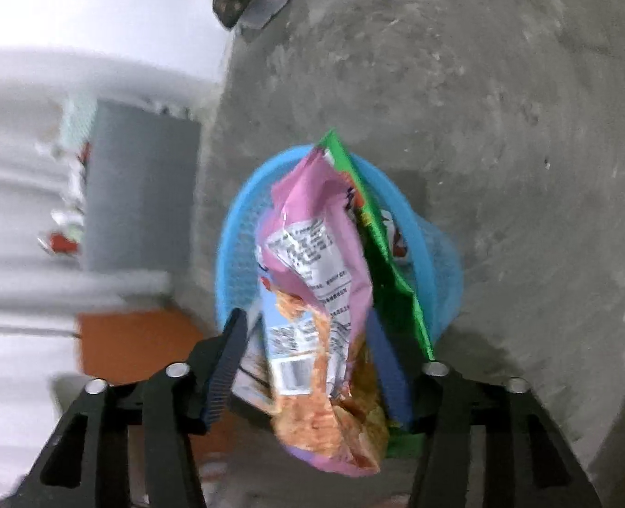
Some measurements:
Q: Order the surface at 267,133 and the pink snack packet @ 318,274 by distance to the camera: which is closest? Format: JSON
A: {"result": "pink snack packet @ 318,274"}
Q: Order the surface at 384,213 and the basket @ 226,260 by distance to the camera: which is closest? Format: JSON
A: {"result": "surface at 384,213"}
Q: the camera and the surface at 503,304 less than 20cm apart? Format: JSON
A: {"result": false}
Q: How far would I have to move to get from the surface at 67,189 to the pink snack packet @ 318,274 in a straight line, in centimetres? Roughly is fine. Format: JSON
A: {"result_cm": 113}
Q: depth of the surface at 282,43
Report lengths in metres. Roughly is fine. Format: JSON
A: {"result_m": 0.62}
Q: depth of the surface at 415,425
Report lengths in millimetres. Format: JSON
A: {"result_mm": 66}
